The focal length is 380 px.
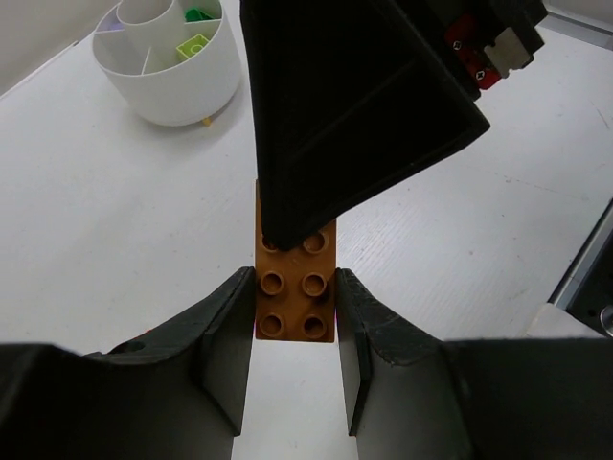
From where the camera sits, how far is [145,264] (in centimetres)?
38.7

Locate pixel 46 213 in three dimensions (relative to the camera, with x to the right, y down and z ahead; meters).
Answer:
(-0.306, -0.026, 0.432)

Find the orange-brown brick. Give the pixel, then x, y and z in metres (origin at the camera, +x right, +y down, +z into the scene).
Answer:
[297, 287], at (-0.004, 0.020, 0.142)

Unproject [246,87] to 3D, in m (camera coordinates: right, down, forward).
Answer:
(-0.080, -0.188, 0.475)

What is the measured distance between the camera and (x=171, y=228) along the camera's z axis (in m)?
0.401

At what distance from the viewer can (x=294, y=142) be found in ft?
0.359

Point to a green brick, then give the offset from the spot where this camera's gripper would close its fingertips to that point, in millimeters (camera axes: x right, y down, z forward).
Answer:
[199,14], offset (-114, -257, 256)

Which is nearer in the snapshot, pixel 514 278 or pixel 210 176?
pixel 514 278

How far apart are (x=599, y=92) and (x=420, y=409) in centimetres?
50.1

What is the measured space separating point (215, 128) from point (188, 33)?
4.11 inches

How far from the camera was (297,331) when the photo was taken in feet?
0.476

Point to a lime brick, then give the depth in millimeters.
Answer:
(193,46), 392 millimeters

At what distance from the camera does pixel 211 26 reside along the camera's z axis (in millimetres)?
395

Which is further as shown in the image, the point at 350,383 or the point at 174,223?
the point at 174,223

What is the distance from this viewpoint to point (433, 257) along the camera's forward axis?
13.82 inches

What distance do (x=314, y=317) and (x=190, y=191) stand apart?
12.51 inches

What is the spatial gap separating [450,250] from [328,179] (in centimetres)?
27.2

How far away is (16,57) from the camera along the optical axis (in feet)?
1.780

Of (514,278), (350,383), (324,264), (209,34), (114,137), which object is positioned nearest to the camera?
(350,383)

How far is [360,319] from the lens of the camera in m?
0.091
